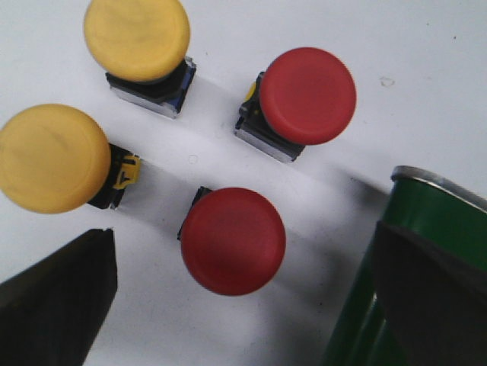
If the yellow button near (55, 150) and the domed red button near (232, 232) were packed into a tray keeping their left-to-right order from the photo, which end would the yellow button near (55, 150) go in, right or left?

Left

If the arm must stay on the far side of the yellow button near (55, 150) from the domed red button near (232, 232), which side of the yellow button near (55, 150) should it be on, left or right?

Left

